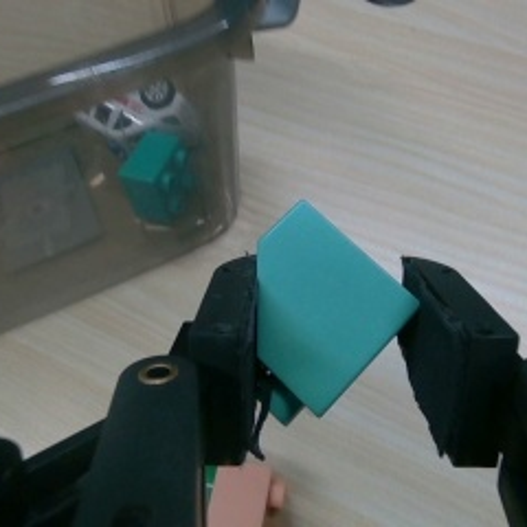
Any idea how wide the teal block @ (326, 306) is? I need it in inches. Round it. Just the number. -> 1
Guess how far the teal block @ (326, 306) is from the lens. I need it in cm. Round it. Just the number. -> 9
